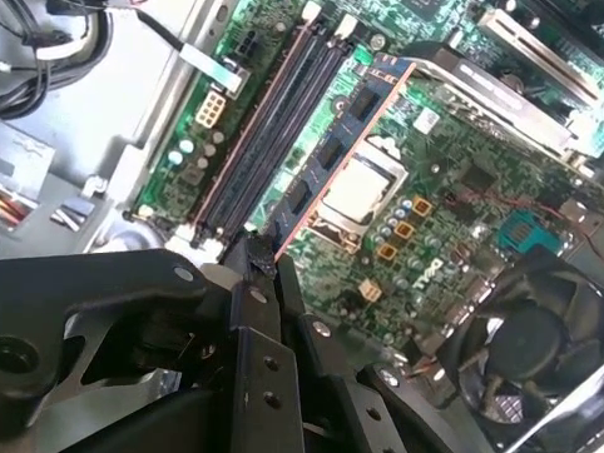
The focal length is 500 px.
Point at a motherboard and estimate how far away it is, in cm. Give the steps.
Location: (466, 174)
Endpoints: (221, 39), (584, 218)
Size in pixels = √((584 - 221)² + (218 - 39)²) = 405 px
Physical size ≈ 24.4 cm
Distance = focal length · physical size / size in pixels = 500 · 24.4 / 405 = 30.1 cm
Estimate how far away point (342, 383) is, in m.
0.099
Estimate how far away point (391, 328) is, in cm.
37.6
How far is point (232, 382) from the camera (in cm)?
8.6
